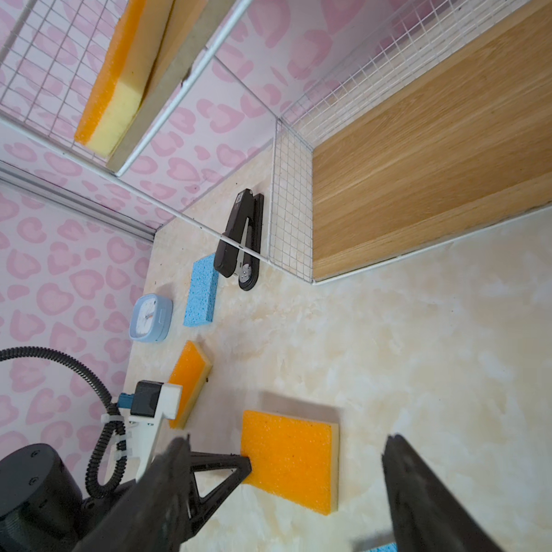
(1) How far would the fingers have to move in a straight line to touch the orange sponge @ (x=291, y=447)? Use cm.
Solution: 25.0 centimetres
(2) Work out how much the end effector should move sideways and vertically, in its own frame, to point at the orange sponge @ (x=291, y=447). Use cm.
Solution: right by 1.0 centimetres, down by 20.1 centimetres
